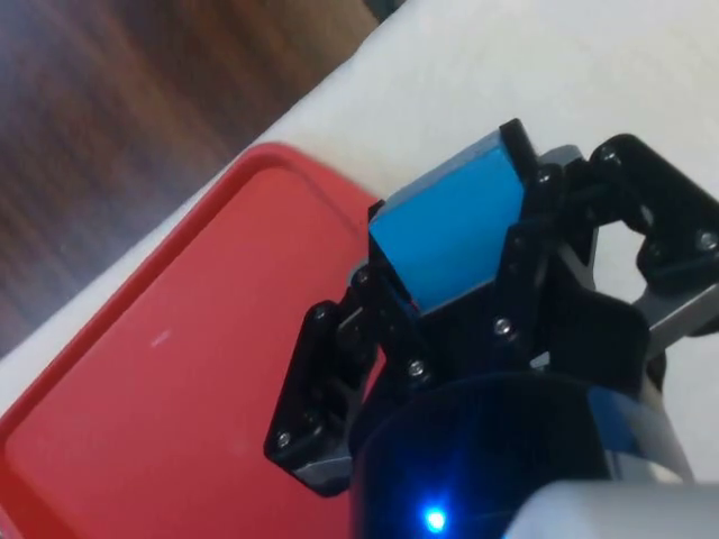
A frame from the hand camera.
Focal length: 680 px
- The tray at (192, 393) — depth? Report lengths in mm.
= 441
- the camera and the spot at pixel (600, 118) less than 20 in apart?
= Yes.
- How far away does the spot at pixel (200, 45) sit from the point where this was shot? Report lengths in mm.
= 415
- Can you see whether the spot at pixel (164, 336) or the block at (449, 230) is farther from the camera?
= spot at pixel (164, 336)
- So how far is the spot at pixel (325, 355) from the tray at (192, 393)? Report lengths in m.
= 0.280
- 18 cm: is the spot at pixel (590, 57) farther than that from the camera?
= Yes.
